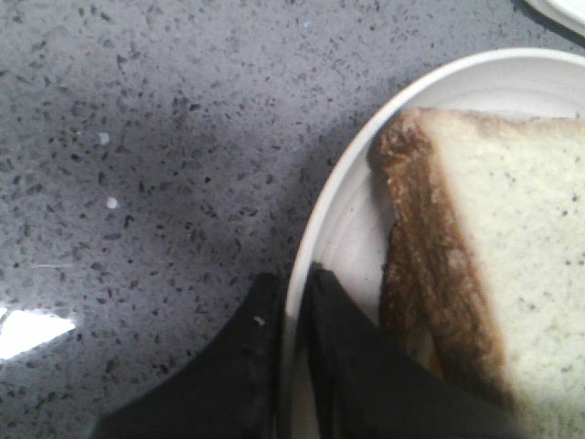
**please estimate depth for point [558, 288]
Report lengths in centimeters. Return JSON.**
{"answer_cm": 10.6}

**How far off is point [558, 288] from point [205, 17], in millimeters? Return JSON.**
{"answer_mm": 118}

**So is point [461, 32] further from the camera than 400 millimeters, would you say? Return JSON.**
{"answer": false}

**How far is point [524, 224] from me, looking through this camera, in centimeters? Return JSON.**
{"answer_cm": 10.5}

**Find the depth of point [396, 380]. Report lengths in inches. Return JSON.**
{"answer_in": 2.8}

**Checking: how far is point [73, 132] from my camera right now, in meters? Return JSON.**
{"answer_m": 0.118}

